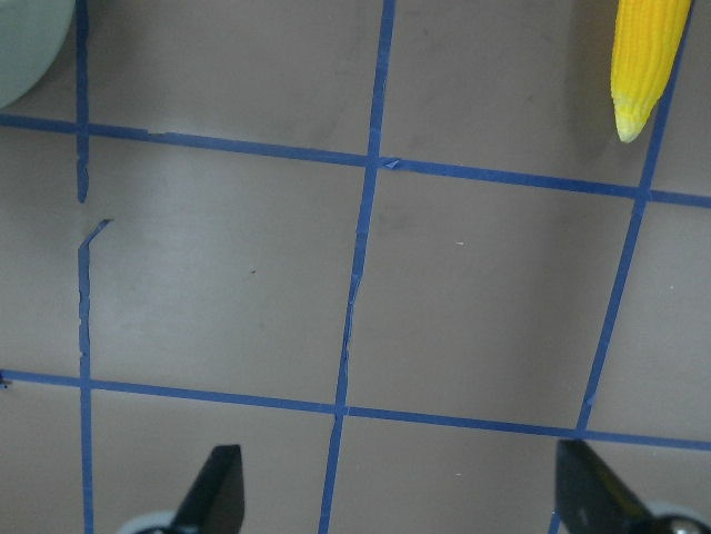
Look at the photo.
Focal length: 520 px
Of the spot at pixel [418, 146] and the spot at pixel [573, 478], the one in front from the camera's view is the spot at pixel [573, 478].
The camera is separated from the spot at pixel [134, 100] by 425 millimeters.
The z-distance from the camera to the spot at pixel [547, 80] is 422 millimeters.
